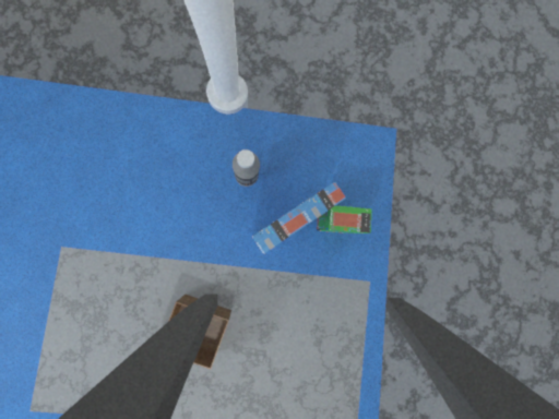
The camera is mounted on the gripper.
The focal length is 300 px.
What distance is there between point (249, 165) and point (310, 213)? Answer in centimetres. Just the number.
15.4
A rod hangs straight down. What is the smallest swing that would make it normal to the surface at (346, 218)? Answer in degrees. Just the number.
0
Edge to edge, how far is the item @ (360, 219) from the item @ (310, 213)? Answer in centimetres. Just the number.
0.9
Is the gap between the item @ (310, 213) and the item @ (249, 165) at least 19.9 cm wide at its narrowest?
No
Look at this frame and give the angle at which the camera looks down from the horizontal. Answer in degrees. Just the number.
83
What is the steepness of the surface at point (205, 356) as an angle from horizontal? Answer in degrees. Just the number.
90
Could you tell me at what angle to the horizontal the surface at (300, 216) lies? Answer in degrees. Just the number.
0
